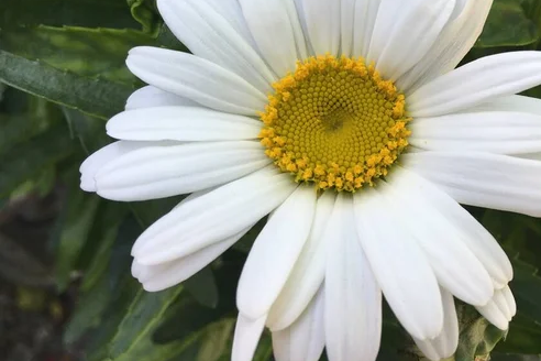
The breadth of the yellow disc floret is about 24 millimeters.
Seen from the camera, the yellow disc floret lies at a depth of 207 millimeters.
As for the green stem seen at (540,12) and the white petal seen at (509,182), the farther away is the green stem.
